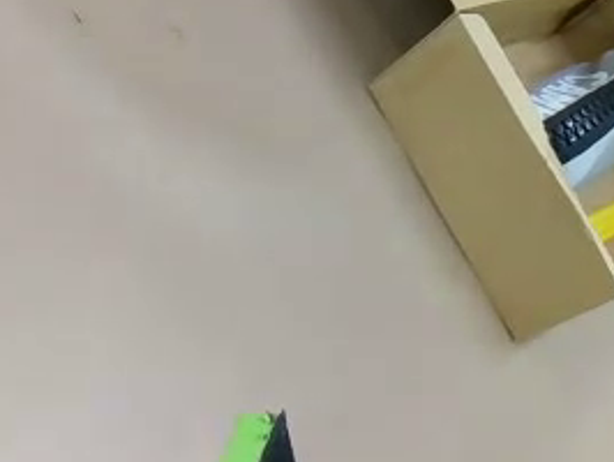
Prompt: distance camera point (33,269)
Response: It's 353 millimetres away.

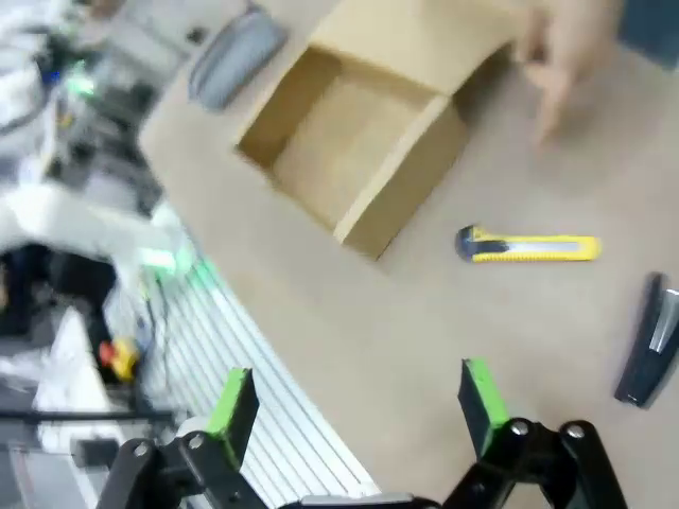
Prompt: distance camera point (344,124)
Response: It's 507 millimetres away.

